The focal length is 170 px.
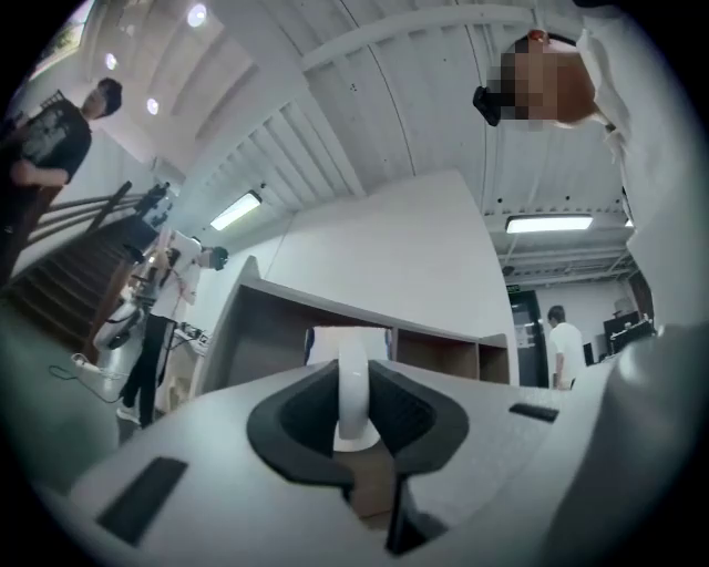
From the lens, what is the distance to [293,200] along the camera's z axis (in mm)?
2016

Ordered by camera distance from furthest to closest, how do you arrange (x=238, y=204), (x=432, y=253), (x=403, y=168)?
(x=238, y=204), (x=403, y=168), (x=432, y=253)

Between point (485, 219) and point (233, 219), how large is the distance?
3254mm

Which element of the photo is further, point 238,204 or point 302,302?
point 238,204

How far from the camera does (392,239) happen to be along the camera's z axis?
3.922 feet

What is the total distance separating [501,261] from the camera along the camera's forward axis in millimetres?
2133

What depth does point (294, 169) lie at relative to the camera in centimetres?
162.2

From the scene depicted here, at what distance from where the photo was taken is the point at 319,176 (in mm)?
1675

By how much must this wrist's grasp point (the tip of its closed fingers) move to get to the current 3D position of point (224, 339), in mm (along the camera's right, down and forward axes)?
(-226, 48, 124)

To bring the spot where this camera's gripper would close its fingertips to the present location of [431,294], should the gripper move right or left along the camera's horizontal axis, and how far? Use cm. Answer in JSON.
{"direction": "right", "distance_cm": 42.8}

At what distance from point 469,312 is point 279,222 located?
2451 mm

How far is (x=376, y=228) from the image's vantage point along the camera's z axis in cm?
132.7

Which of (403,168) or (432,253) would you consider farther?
(403,168)

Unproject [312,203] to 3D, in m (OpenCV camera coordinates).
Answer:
(-0.523, -0.995, 2.022)

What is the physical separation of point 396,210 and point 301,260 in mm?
959

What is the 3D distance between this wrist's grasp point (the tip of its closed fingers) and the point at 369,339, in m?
0.017

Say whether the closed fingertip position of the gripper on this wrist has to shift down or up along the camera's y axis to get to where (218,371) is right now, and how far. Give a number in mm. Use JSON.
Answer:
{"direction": "down", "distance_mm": 108}

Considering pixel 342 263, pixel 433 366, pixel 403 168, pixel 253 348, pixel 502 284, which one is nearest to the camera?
pixel 253 348

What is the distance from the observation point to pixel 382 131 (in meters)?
1.175

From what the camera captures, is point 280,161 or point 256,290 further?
point 280,161

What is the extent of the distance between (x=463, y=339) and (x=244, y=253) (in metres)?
2.828

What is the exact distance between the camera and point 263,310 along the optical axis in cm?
33.9

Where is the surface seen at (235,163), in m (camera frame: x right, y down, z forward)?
(-1.411, -1.400, 1.514)

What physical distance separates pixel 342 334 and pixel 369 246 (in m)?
1.185

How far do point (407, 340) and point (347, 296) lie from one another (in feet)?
2.271

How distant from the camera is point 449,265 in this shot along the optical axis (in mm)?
912

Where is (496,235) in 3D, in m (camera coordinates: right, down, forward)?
(2.034, -0.635, 1.908)
